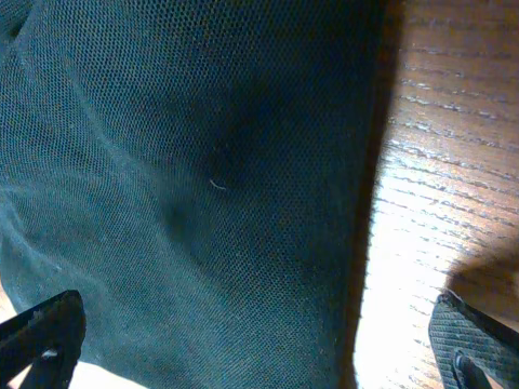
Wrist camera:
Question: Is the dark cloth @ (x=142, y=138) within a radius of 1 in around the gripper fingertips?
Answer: nope

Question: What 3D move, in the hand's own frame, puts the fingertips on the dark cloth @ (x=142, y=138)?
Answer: left 1.2 in, up 1.8 in, forward 0.8 in

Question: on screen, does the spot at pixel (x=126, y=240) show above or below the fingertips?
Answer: above

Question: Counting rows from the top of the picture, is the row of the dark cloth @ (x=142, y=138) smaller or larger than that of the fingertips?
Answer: smaller

